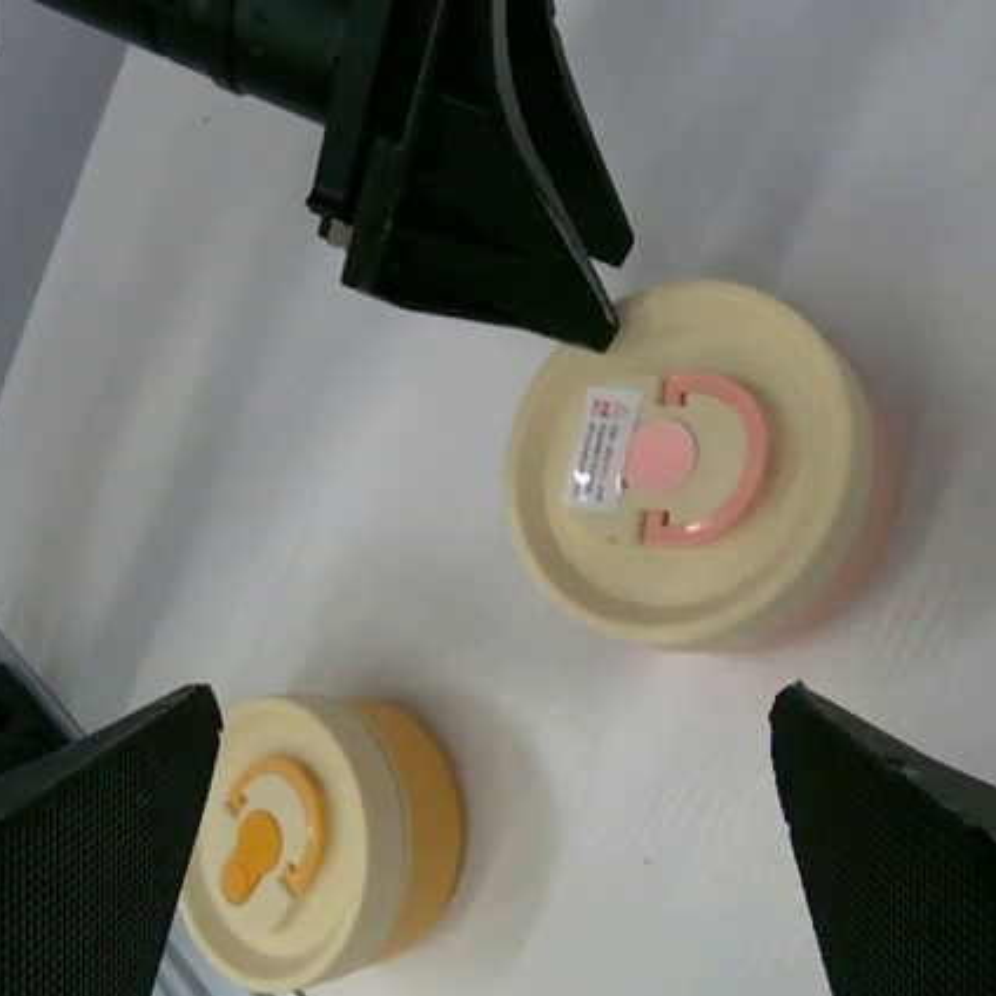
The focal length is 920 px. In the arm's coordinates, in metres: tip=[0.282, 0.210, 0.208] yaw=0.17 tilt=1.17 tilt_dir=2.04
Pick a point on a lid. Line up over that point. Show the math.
Lid: at (691, 463)
Where the gripper would land: (824, 731)
Offset right in the image ≈ -0.017 m
Offset up in the image ≈ 0.078 m
Image right, in the arm's axes = (cos(yaw), sin(yaw)) = (cos(0.17), sin(0.17)) = (0.986, 0.169)
Image up, in the arm's axes = (-sin(yaw), cos(yaw)) = (-0.169, 0.986)
Move = offset right × image right + offset up × image up = -0.017 × (0.986, 0.169) + 0.078 × (-0.169, 0.986) = (-0.030, 0.074) m
Target = tip + move = (0.282, 0.210) + (-0.030, 0.074) = (0.252, 0.284) m
Length of the move = √((-0.030)² + 0.074²) = 0.080 m
Already lined up (within 0.02 m)? 0.080 ≥ 0.02, so no
